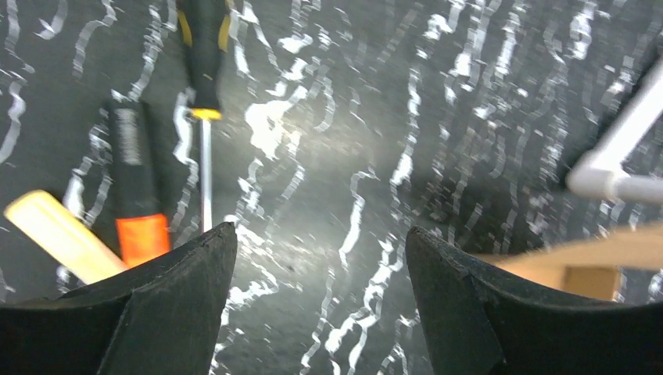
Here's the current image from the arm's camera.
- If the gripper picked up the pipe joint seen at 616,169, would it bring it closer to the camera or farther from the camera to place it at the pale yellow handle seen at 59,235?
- closer
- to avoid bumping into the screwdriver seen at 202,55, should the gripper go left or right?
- right
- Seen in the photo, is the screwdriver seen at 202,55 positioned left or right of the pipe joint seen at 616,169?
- left
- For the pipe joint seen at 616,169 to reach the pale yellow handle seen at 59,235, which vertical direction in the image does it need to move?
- down
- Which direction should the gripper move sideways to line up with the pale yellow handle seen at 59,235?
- left
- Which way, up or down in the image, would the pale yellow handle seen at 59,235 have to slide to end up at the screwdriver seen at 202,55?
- up
